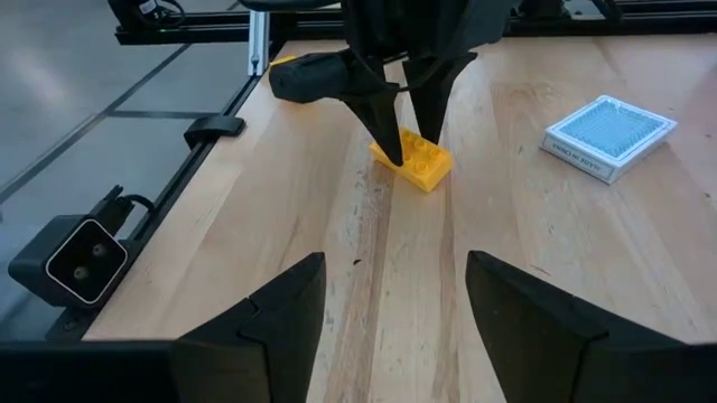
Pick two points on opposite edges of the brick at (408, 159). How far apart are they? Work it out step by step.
Real size ~ 3.7 cm
Edge pixels: (398, 175), (423, 138)
Size in pixels = sqrt((423 - 398)**2 + (175 - 138)**2) = 45 px
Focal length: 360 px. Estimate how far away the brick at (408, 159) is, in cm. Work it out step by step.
Distance from the camera = focal length * real size / size in pixels = 360 * 3.7 / 45 = 29.6 cm
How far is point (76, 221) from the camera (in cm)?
22.3
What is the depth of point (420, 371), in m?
0.20
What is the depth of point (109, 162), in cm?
163.7
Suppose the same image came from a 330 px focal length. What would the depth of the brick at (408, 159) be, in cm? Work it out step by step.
Distance from the camera = focal length * real size / size in pixels = 330 * 3.7 / 45 = 27.1 cm
